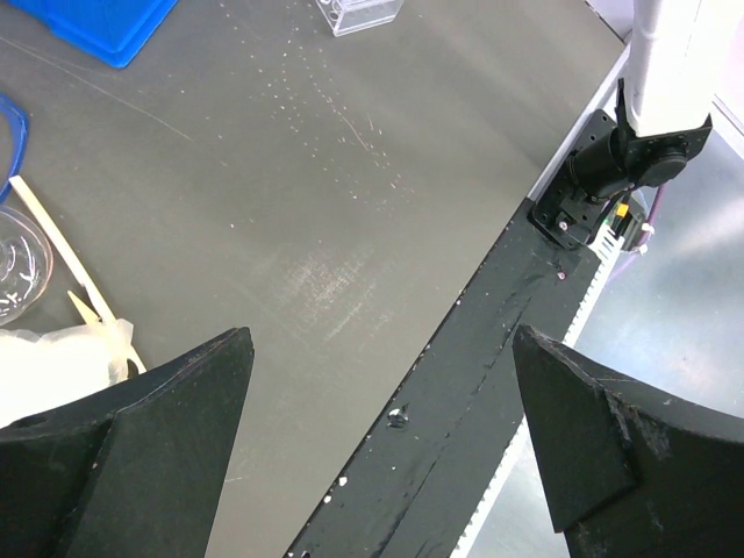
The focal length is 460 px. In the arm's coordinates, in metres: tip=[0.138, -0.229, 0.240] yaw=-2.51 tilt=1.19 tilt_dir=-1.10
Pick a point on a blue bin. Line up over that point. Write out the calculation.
Blue bin: pixel (109, 29)
Where the gripper would land: (280, 381)
Error right in the picture ≈ -0.151 m
Error up in the picture ≈ 0.256 m
Picture right, in the arm's axes = (cos(yaw), sin(yaw)) = (cos(-2.51), sin(-2.51)) = (-0.807, -0.590)
Picture up, in the arm's axes = (-sin(yaw), cos(yaw)) = (0.590, -0.807)
Move = error right × picture right + error up × picture up = -0.151 × (-0.807, -0.590) + 0.256 × (0.590, -0.807) = (0.273, -0.118) m
New position = tip + move = (0.138, -0.229) + (0.273, -0.118) = (0.411, -0.347) m
Length of the move = √(0.273² + (-0.118)²) = 0.297 m
Already lined up (within 0.02 m)? 0.297 ≥ 0.02, so no
